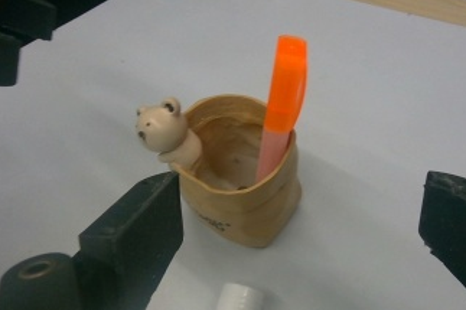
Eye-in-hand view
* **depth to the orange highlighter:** 0.141 m
